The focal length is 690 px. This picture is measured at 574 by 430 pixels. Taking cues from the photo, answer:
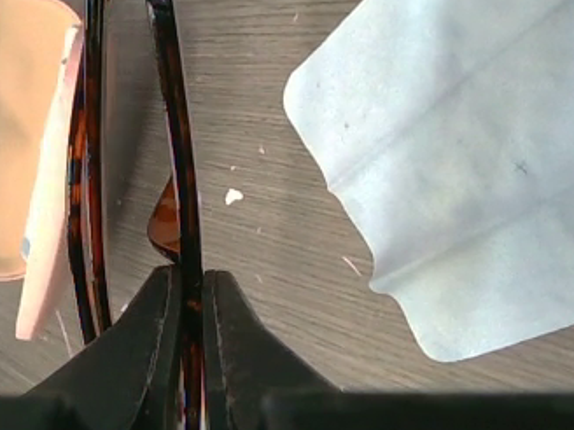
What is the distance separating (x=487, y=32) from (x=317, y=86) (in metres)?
0.067

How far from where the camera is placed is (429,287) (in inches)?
9.84

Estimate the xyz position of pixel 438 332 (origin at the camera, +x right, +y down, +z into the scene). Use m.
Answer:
(0.052, 0.041, 0.250)

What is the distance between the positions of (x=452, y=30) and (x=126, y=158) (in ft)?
0.619

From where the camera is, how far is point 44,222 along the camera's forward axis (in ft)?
0.988

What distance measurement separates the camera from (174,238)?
13.1cm

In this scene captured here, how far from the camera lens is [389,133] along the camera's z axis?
25.0 cm

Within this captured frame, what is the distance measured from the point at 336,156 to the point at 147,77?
12.3 centimetres

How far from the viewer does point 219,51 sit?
11.63 inches

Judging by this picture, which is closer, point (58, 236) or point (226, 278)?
point (226, 278)

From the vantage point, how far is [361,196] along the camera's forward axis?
26.2 cm

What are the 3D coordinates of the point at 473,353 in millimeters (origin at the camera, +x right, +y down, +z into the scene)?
(62, 47, 244)

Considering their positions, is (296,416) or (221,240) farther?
(221,240)

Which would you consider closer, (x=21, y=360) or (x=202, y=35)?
(x=202, y=35)

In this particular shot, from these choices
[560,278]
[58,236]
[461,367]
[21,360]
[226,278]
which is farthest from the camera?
[21,360]

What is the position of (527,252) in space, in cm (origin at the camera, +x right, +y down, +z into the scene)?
(7.5, 1.2, 22.6)

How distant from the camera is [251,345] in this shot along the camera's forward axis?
0.098 metres

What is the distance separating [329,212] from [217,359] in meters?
0.183

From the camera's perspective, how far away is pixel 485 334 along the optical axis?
239 mm

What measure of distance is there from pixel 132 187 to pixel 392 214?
0.156 m

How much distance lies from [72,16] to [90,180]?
204 millimetres

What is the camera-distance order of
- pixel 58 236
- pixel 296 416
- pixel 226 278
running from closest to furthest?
pixel 296 416 → pixel 226 278 → pixel 58 236

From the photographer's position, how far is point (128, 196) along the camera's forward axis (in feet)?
1.169
